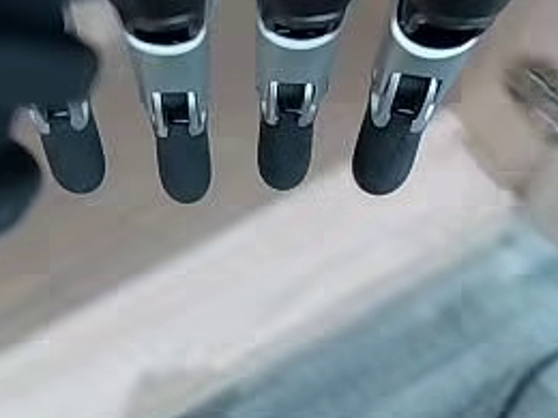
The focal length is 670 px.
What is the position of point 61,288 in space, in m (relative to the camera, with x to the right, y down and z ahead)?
(-0.196, 0.068, 0.592)

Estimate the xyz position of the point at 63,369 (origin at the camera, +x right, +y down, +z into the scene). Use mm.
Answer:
(-185, 136, 556)

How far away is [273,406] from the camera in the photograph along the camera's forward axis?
0.615 metres

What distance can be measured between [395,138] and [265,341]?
1.388ft

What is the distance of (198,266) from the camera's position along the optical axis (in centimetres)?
60.9

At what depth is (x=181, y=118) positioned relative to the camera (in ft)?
0.603

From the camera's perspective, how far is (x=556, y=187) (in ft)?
1.991

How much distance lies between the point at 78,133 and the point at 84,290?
0.442 m

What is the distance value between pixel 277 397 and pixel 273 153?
0.464 m

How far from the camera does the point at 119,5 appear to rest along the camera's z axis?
0.505 feet

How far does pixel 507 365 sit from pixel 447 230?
13.6 cm

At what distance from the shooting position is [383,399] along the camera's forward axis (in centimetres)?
62.5

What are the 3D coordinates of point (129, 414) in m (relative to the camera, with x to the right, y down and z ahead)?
(-0.123, 0.171, 0.542)

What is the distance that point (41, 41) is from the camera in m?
0.059

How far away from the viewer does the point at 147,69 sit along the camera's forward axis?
169 mm

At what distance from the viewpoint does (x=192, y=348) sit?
57.3 centimetres
